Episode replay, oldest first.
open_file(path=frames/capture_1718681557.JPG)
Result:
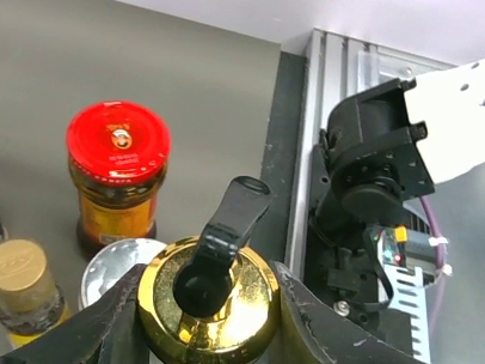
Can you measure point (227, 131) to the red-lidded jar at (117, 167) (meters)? It comes to 0.240 metres.
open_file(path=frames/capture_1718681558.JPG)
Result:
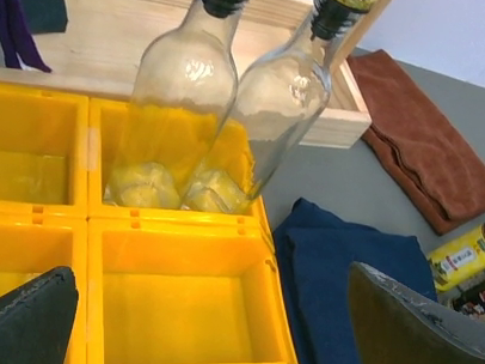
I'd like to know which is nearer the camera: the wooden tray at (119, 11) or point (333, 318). Point (333, 318) is in front.
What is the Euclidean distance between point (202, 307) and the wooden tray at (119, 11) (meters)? approx 0.393 metres
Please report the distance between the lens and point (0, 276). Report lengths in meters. Roughly 0.354 metres from the viewpoint.
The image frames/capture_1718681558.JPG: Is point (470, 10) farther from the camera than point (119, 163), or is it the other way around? Point (470, 10) is more distant.
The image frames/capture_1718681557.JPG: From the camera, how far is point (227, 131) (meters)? It's 0.509 metres away.
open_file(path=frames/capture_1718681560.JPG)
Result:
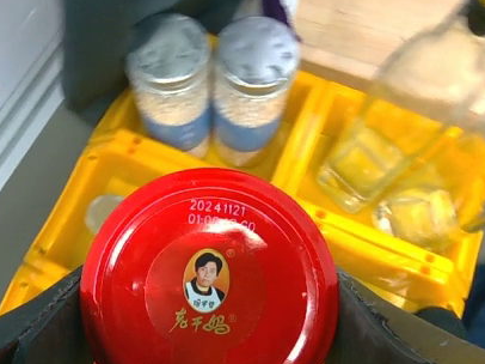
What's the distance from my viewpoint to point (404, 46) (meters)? It's about 0.288 metres away.
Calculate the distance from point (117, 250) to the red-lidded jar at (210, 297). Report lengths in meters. Estimated: 0.025 metres.
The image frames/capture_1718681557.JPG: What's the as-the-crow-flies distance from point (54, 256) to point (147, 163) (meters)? Approximately 0.151 metres.
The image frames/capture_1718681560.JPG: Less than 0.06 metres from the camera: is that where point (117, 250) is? no
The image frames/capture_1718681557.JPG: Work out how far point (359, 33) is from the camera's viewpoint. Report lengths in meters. 0.650 metres.
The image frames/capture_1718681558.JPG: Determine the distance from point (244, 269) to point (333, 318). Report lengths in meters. Around 0.092 metres, point to point.
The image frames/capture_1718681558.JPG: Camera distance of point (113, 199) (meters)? Depth: 0.390 metres.
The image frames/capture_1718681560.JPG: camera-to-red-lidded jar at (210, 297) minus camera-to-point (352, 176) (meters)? That's about -0.304 metres.
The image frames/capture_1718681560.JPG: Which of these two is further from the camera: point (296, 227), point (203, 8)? Point (203, 8) is more distant.
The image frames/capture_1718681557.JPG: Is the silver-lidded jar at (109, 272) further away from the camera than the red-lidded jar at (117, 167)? no
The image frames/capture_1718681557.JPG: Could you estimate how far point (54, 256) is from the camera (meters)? Around 0.376 metres.
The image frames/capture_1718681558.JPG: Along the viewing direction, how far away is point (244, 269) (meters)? I'd say 0.431 metres.
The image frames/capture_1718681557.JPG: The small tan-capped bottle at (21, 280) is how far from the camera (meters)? About 0.209 metres.
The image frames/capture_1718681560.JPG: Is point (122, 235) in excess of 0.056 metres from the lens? yes
